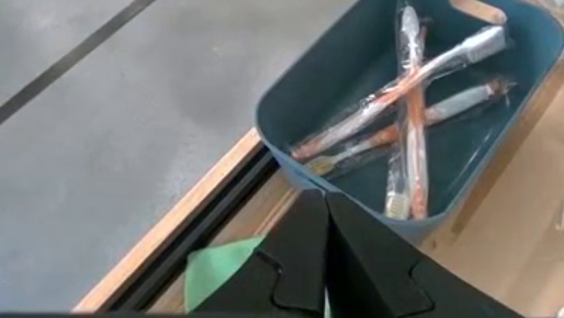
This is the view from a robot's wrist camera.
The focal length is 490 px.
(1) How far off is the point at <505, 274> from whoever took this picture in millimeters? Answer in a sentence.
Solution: The point at <505, 274> appears at a camera distance of 328 mm.
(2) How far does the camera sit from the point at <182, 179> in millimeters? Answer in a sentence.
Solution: Relative to the camera, the point at <182, 179> sits at a depth of 1407 mm.
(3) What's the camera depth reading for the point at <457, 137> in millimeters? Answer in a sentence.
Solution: Seen from the camera, the point at <457, 137> lies at a depth of 381 mm.
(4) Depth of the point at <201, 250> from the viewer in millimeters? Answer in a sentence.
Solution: The point at <201, 250> sits 353 mm from the camera.
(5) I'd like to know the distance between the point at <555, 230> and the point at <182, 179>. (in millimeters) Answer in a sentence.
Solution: The distance of the point at <555, 230> from the point at <182, 179> is about 1169 mm.
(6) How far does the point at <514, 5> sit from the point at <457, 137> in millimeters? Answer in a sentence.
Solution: From the point at <457, 137> to the point at <514, 5> it is 105 mm.
